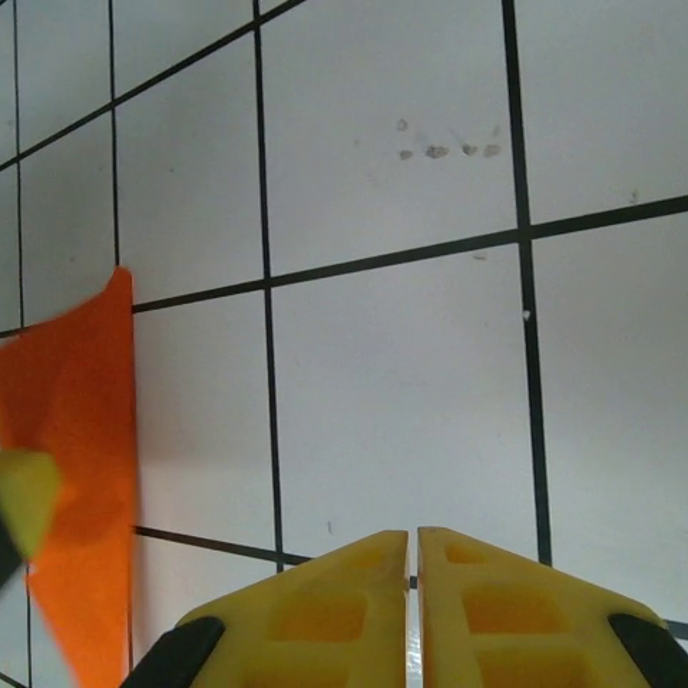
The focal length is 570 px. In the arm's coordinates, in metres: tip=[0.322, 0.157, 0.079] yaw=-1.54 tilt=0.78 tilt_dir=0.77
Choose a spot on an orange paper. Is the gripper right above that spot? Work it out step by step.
Orange paper: pixel (58, 393)
Spot straight below the gripper: (554, 495)
Gap right in the image ≈ -0.232 m
Gap up in the image ≈ 0.031 m
Image right, in the arm's axes = (cos(yaw), sin(yaw)) = (cos(-1.54), sin(-1.54)) = (0.031, -1.000)
Image up, in the arm's axes = (-sin(yaw), cos(yaw)) = (1.000, 0.031)
Move = gap right · image right + gap up · image up = -0.232 · (0.031, -1.000) + 0.031 · (1.000, 0.031) = (0.024, 0.233) m
Target = tip + move = (0.322, 0.157) + (0.024, 0.233) = (0.346, 0.390) m
Distance to move = √(0.024² + 0.233²) = 0.234 m
Lined up (within 0.02 m)? 0.234 ≥ 0.02, so no
